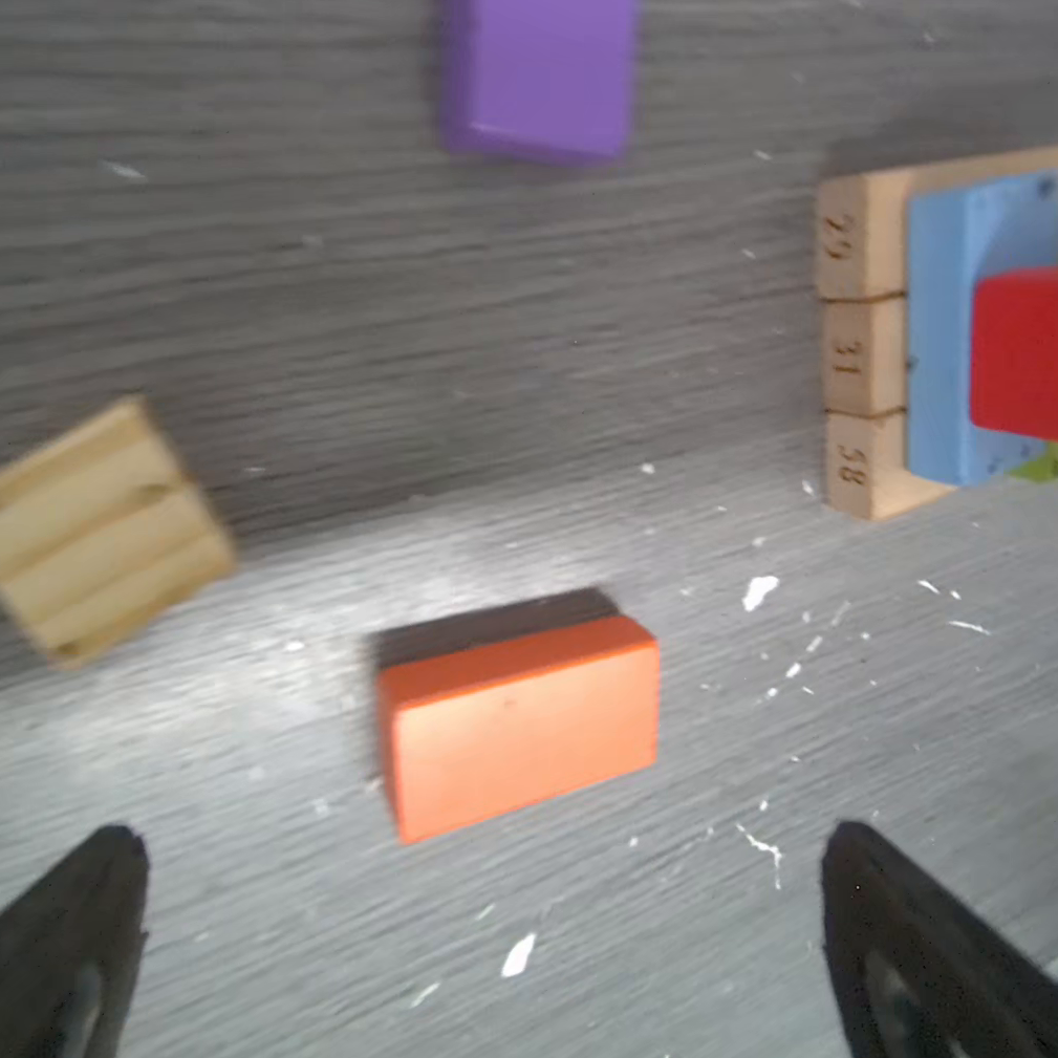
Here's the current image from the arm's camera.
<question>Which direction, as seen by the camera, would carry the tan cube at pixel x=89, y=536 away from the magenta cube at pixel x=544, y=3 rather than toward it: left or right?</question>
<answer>left</answer>
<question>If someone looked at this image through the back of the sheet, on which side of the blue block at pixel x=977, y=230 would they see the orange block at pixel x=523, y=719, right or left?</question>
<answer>right</answer>
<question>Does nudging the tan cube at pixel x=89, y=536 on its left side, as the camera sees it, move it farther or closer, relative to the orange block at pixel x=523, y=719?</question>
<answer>closer</answer>
